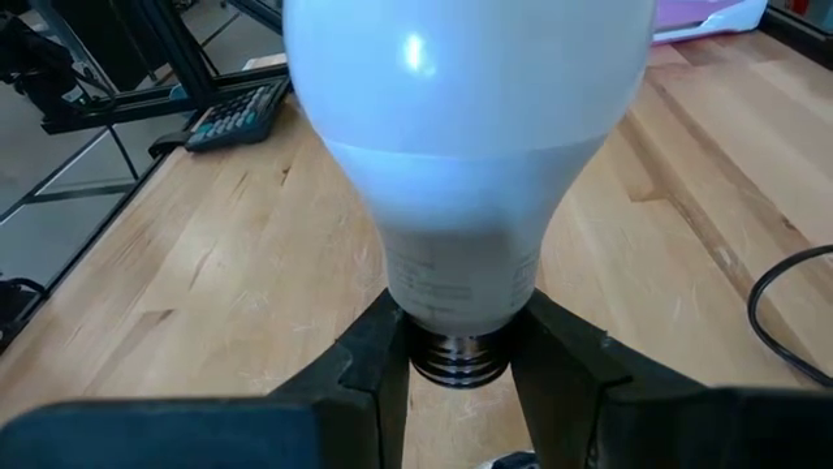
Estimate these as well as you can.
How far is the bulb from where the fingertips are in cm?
about 6.7 centimeters
